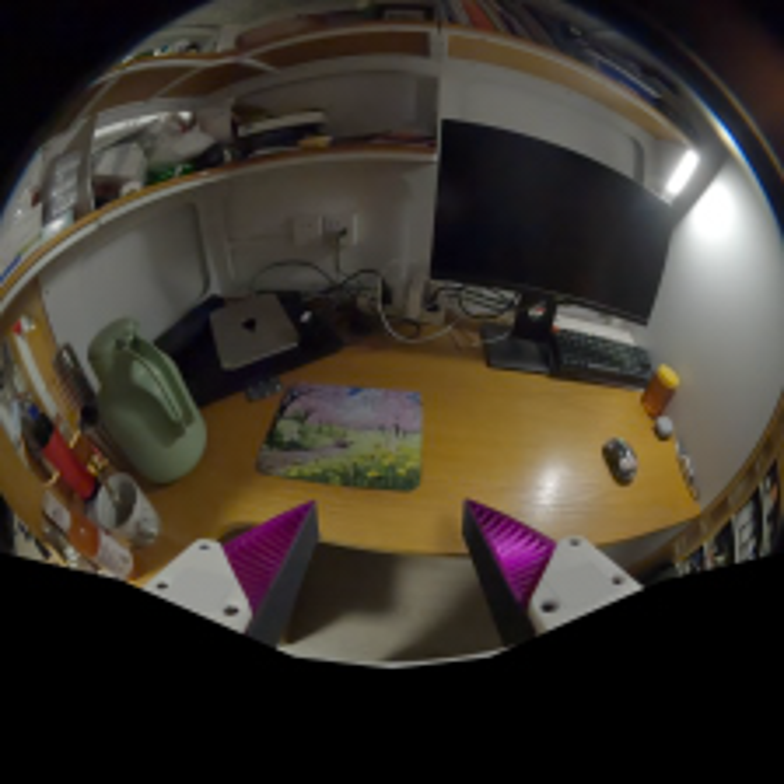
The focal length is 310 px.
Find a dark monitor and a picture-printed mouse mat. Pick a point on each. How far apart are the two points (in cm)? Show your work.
Dark monitor: pixel (544, 211), depth ≈ 44.7 cm
Picture-printed mouse mat: pixel (351, 435), depth ≈ 51.4 cm
Offset across the image ≈ 54.1 cm
Depth offset = 51.4 - 44.7 = 6.7 cm
Distance = √(offset across the image² + depth offset²) = √(54.1² + 6.7²) = 54.5 cm
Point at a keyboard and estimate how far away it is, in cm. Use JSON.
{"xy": [579, 341], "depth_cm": 66.3}
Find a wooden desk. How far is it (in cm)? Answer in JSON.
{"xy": [491, 449], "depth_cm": 50.6}
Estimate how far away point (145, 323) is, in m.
0.579
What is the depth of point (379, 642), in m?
0.827
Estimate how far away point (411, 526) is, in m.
0.402
